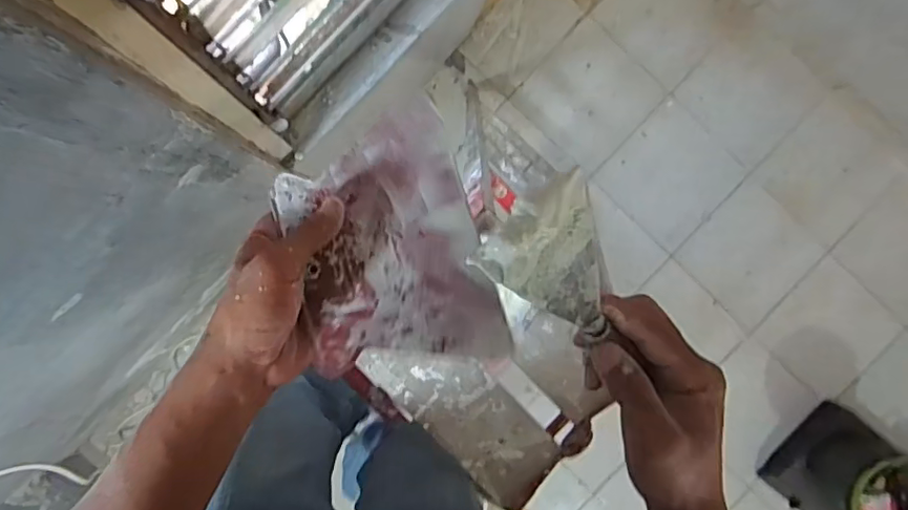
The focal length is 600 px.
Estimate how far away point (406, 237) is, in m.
0.38
